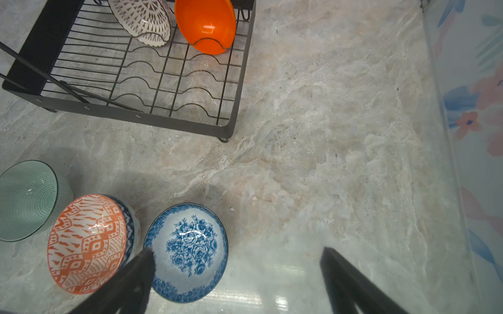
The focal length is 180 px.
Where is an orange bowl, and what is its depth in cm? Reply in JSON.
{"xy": [205, 17], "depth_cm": 33.0}
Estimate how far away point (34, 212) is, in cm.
30.0
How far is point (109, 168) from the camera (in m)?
0.332
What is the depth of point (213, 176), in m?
0.318
